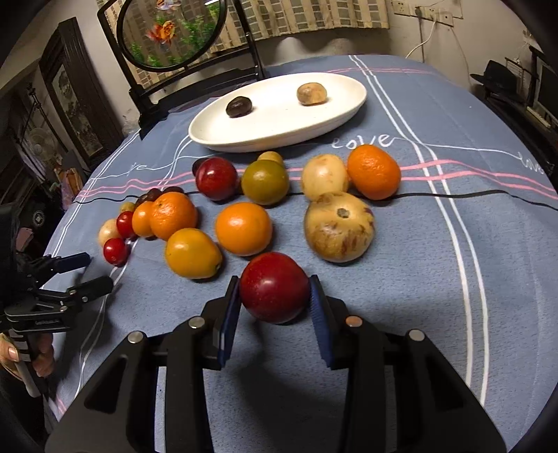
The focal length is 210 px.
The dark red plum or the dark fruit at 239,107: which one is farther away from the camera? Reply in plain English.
Comparing the dark red plum with the dark fruit at 239,107, the object at greater depth is the dark fruit.

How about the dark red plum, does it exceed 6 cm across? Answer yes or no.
no

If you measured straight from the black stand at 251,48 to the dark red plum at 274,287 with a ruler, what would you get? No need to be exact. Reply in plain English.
The distance separating the black stand and the dark red plum is roughly 48 cm.

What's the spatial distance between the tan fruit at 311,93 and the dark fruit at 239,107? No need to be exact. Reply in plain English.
A string stretched from the tan fruit at 311,93 to the dark fruit at 239,107 would measure 11 cm.

